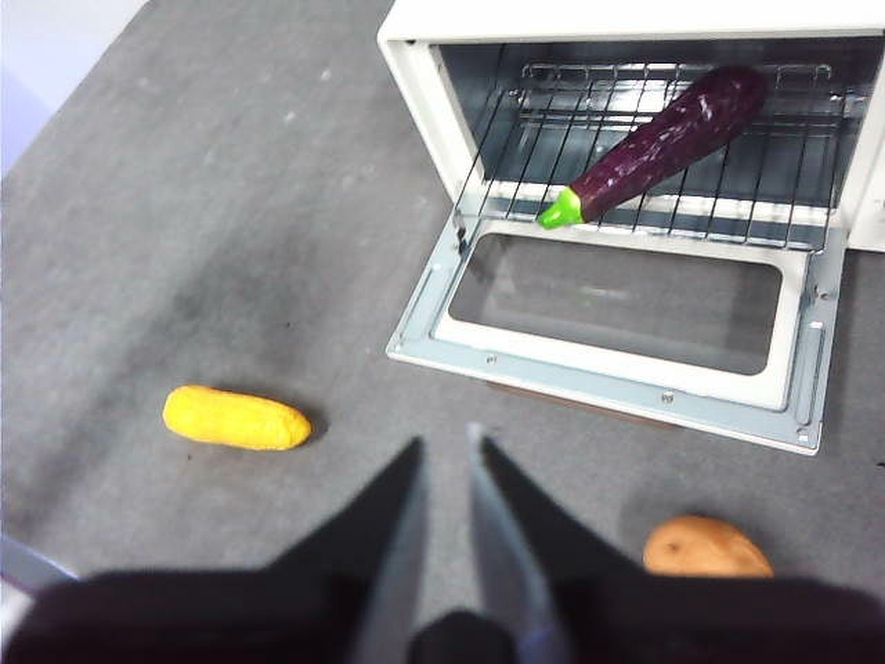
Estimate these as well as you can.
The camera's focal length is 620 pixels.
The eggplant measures 3.8 cm across.
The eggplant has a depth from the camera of 38.4 cm.
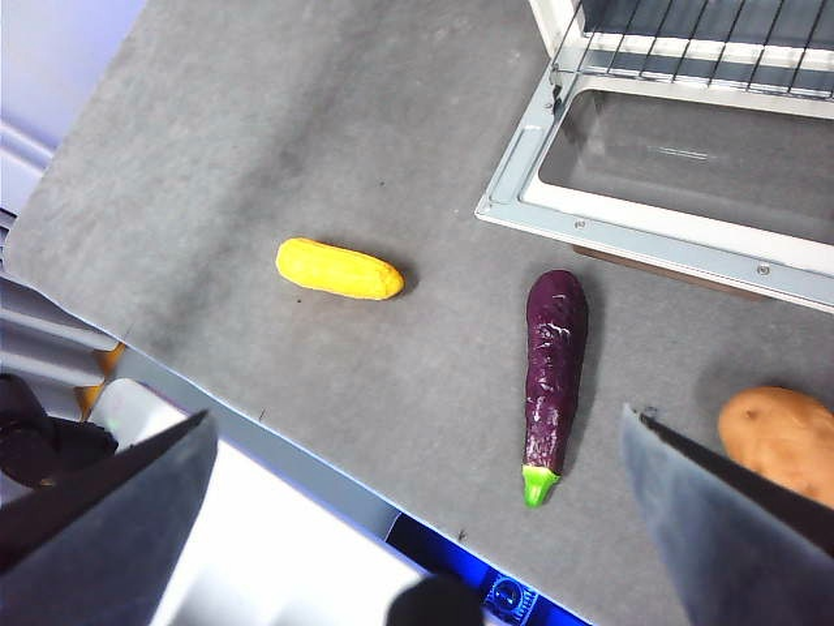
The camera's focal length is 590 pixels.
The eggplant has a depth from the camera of 41.9 cm.
